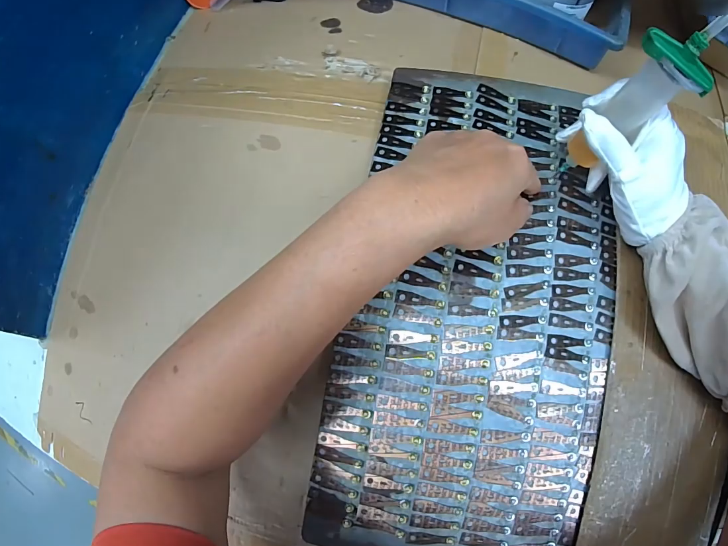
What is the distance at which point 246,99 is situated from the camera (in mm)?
360

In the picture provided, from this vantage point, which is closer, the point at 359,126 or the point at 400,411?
the point at 400,411

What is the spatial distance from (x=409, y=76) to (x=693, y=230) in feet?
0.87

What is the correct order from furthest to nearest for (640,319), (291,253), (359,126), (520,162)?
(359,126) → (640,319) → (520,162) → (291,253)

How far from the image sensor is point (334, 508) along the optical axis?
10.00 inches

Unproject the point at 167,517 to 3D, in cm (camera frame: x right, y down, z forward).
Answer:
(-9.8, 11.8, 15.5)

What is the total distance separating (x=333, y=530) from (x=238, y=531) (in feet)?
0.29

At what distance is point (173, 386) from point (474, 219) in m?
0.17

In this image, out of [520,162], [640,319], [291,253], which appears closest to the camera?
[291,253]

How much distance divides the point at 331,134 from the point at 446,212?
191 mm

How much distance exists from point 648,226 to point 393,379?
0.20 meters

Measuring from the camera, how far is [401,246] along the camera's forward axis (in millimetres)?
182

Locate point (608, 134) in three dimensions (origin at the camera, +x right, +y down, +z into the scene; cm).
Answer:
(14.9, -8.5, 20.6)

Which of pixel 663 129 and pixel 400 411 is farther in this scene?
pixel 400 411

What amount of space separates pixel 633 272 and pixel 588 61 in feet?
0.80

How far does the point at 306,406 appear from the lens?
0.30 metres

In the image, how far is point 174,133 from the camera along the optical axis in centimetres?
35.4

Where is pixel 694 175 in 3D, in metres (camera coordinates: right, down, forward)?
(0.288, -0.083, 0.261)

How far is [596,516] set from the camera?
0.22 metres

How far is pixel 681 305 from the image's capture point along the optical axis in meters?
0.22

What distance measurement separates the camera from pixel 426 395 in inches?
10.50

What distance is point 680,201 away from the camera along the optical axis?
0.20m

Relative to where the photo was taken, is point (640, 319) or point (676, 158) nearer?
point (676, 158)
